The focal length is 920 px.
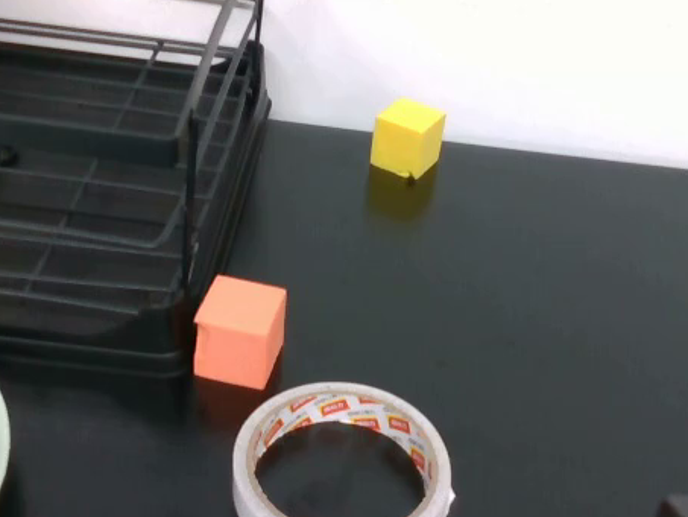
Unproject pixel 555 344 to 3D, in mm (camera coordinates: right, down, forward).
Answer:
(119, 48, 516)

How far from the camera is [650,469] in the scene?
44.6 centimetres

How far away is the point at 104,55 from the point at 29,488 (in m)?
0.396

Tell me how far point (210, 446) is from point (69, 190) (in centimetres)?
21.8

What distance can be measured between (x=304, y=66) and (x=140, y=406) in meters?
0.335

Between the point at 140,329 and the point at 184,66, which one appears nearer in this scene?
the point at 140,329

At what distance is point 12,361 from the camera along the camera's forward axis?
0.459 m

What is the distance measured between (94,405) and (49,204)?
16.3cm

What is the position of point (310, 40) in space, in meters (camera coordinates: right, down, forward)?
(-0.024, -0.158, 0.684)

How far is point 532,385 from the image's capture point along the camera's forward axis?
1.596 ft

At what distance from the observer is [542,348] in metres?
0.511

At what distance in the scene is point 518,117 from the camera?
2.297 ft

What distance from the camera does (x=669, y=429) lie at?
1.541 feet

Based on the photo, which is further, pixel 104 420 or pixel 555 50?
pixel 555 50

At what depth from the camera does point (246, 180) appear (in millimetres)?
613

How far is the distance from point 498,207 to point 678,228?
0.121 meters

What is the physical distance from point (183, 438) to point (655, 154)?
1.466 ft

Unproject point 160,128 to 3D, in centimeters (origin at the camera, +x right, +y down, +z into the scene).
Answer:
(-12.5, -8.8, 63.6)

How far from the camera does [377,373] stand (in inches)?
18.99

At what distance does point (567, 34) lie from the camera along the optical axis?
664mm
